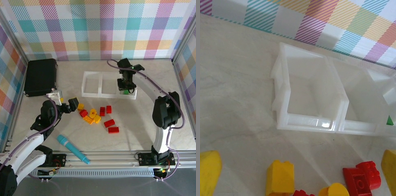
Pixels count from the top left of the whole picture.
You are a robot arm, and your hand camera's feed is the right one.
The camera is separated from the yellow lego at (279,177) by 21.6cm.
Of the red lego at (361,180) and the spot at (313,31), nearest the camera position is the red lego at (361,180).
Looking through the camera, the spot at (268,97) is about 33.8cm away.
